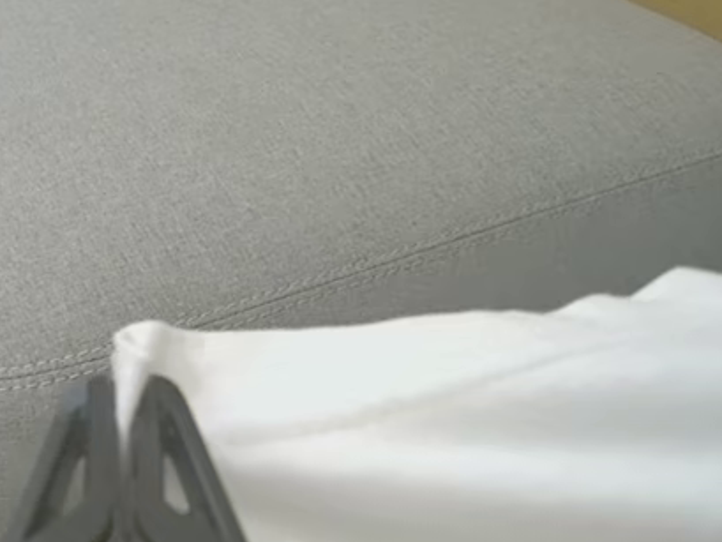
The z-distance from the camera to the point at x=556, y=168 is 47.2cm.
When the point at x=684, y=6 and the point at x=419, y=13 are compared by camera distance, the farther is the point at x=684, y=6.
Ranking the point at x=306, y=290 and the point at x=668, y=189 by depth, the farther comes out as the point at x=668, y=189.
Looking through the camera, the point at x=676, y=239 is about 49.6cm away.
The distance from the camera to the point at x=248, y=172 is 43.3cm.
